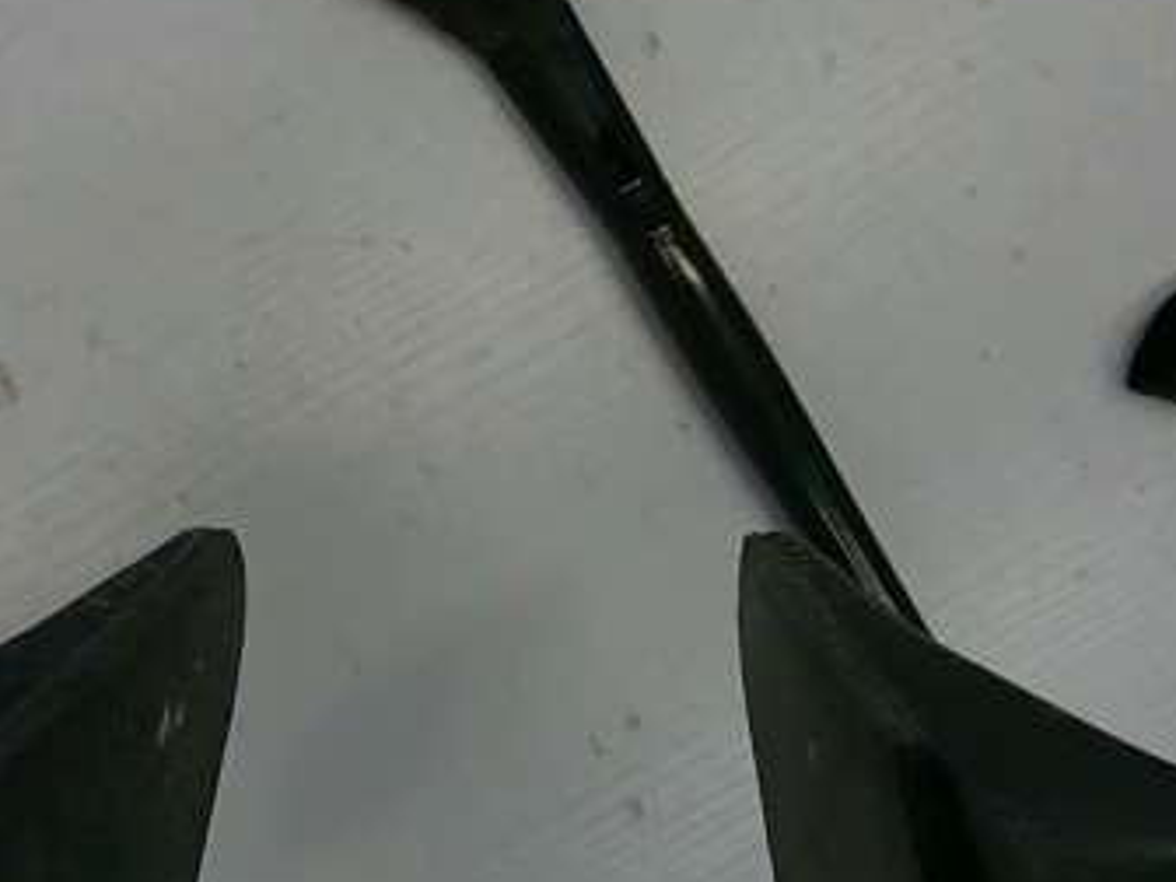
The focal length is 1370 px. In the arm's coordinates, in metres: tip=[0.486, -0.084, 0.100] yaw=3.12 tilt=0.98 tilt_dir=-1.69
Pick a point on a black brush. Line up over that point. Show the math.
Black brush: at (617, 201)
Going straight down, the gripper lands at: (433, 554)
Error right in the image ≈ 0.032 m
Error up in the image ≈ 0.063 m
Image right, in the arm's axes = (cos(yaw), sin(yaw)) = (cos(3.12), sin(3.12)) = (-1.000, 0.022)
Image up, in the arm's axes = (-sin(yaw), cos(yaw)) = (-0.022, -1.000)
Move = error right × image right + error up × image up = 0.032 × (-1.000, 0.022) + 0.063 × (-0.022, -1.000) = (-0.033, -0.062) m
New position = tip + move = (0.486, -0.084) + (-0.033, -0.062) = (0.453, -0.146) m
Length of the move = √((-0.033)² + (-0.062)²) = 0.070 m
Already lined up (within 0.02 m)? 0.070 ≥ 0.02, so no
